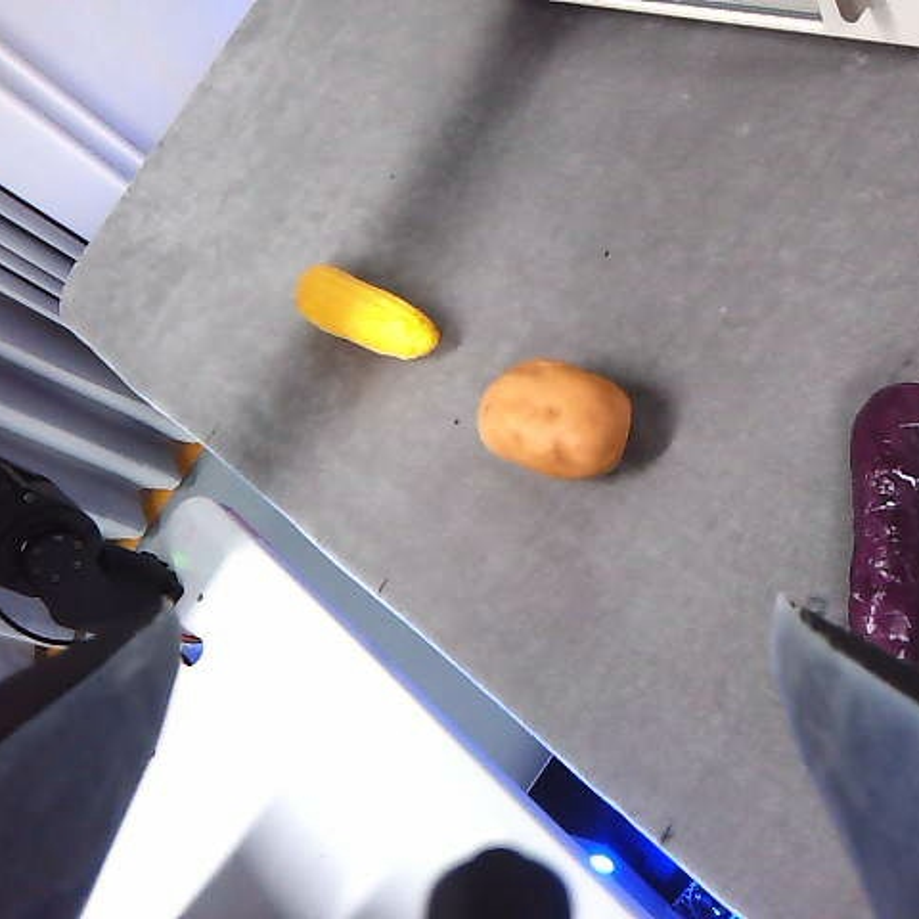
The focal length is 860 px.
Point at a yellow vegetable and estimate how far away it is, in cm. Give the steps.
Pixel: (343, 305)
Edges: (354, 342), (378, 290)
Apparent size = √((378 - 354)² + (342 - 290)²) = 57 px
Real size ≈ 3.9 cm
Distance = focal length · real size / apparent size = 860 · 3.9 / 57 = 58.8 cm
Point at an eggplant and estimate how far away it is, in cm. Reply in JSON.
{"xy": [904, 431], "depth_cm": 37.3}
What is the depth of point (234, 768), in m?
0.538
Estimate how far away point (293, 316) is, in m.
0.669
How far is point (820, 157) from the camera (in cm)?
48.5
